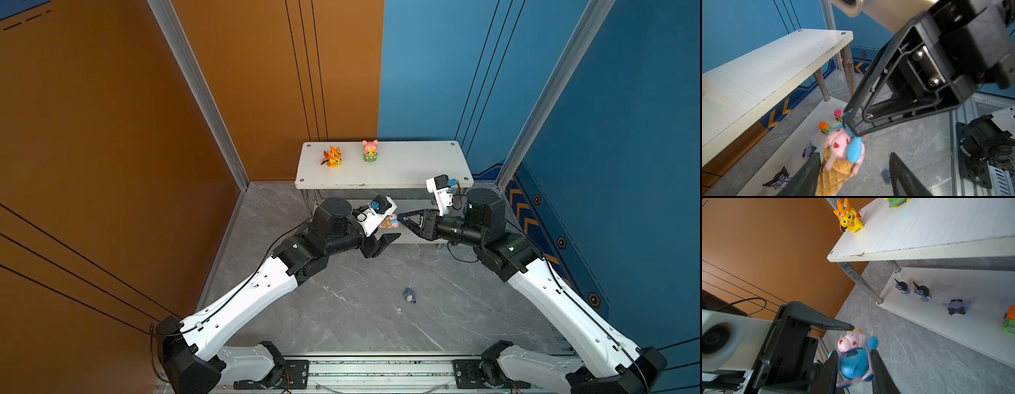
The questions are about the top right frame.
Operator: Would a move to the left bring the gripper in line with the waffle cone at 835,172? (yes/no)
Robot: yes
